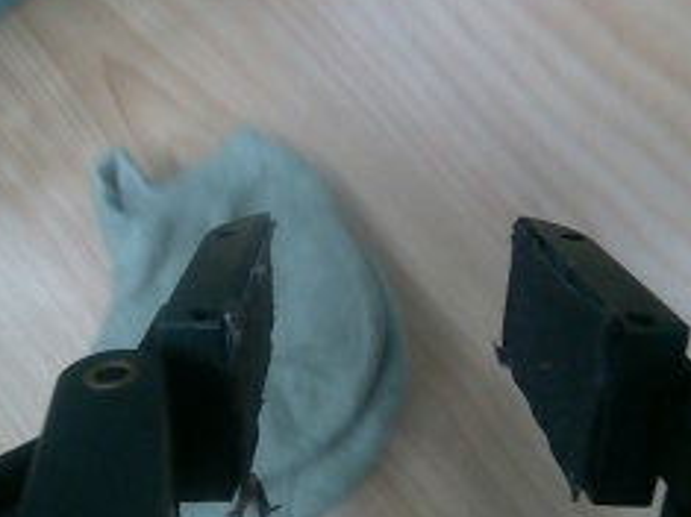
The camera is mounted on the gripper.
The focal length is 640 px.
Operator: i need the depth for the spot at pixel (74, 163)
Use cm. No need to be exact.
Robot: The image puts the spot at pixel (74, 163) at a depth of 17 cm.
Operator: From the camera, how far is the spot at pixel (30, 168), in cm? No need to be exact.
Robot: From where the picture was taken, the spot at pixel (30, 168) is about 17 cm away.
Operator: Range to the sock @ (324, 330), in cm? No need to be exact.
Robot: The sock @ (324, 330) is at a depth of 16 cm.
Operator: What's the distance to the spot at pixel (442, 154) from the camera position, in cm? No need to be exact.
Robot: The image puts the spot at pixel (442, 154) at a depth of 17 cm.
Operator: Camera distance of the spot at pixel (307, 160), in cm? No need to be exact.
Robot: Measured from the camera, the spot at pixel (307, 160) is 17 cm away.
